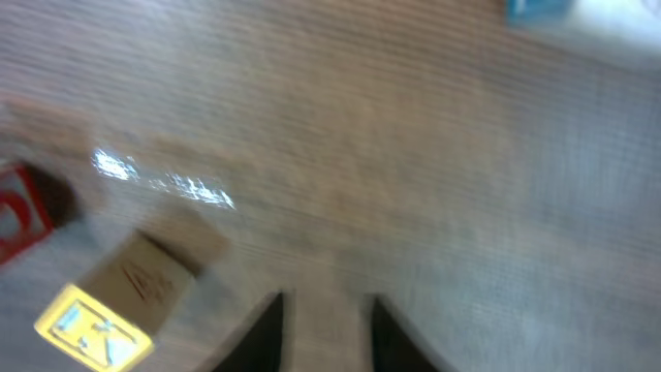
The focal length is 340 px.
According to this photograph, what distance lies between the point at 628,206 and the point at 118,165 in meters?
0.164

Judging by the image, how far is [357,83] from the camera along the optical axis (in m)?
0.096

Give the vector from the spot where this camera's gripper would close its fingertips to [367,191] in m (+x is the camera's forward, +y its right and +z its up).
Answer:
(0.014, 0.013, 0.033)

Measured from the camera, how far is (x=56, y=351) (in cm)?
15.6

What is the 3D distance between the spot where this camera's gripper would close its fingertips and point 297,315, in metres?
0.043

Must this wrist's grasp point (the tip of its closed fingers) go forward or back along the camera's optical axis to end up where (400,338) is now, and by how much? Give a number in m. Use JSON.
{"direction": "back", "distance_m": 0.029}

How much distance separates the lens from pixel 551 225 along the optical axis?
0.352ft

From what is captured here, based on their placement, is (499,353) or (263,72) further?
(499,353)

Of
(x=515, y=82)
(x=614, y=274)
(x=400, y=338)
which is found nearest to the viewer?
(x=400, y=338)

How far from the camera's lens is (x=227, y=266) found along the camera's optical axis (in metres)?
0.125

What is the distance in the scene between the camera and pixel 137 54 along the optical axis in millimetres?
97

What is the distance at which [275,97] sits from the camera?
0.099 metres

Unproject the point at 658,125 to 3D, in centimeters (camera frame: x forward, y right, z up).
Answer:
(9.2, 9.2, 1.6)

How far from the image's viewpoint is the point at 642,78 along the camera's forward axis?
88 millimetres

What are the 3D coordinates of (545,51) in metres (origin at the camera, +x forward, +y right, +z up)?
(0.088, 0.058, 0.035)

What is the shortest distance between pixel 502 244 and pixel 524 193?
1.9 centimetres

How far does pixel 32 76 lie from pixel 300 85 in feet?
0.276

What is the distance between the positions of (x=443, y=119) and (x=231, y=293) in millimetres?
100

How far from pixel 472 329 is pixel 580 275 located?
4.2 centimetres

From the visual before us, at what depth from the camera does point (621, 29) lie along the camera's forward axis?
3.29 inches

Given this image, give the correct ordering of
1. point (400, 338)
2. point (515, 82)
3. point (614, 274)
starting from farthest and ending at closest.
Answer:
point (614, 274), point (515, 82), point (400, 338)

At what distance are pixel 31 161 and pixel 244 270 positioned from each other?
83mm

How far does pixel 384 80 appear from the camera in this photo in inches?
3.72

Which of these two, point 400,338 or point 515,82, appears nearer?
point 400,338

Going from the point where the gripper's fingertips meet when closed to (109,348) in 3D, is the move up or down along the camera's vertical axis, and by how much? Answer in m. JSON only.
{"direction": "down", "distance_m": 0.017}

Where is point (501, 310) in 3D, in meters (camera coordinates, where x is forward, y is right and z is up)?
(0.122, 0.064, -0.046)
